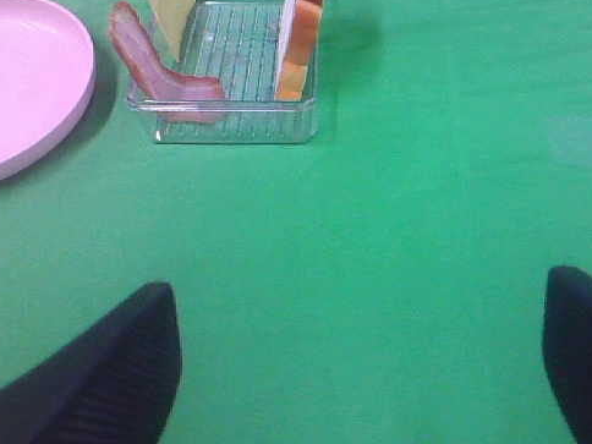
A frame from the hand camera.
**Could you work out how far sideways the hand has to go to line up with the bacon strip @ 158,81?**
The side offset from the fingertips to the bacon strip @ 158,81 works out to 0.139 meters to the left.

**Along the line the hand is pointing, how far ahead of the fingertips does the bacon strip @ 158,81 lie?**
To be level with the bacon strip @ 158,81, the gripper must still advance 0.356 meters.

